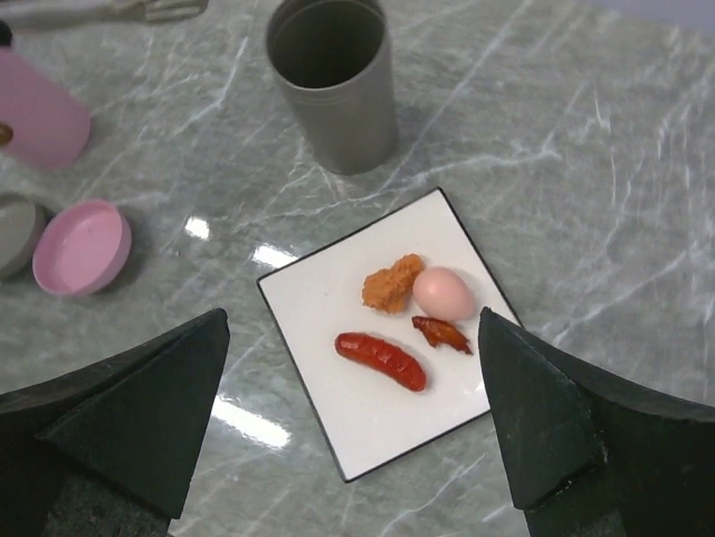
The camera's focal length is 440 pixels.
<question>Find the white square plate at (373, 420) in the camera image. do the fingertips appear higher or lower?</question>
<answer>higher</answer>
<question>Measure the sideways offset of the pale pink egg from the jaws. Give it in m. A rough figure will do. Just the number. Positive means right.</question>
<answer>0.07</answer>
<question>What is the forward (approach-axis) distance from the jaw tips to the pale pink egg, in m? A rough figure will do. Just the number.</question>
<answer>0.16</answer>
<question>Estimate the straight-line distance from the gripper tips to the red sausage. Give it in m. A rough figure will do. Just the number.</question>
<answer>0.27</answer>
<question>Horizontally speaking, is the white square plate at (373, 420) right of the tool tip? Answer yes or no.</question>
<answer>yes</answer>
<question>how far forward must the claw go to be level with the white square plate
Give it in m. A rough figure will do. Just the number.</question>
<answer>0.07</answer>
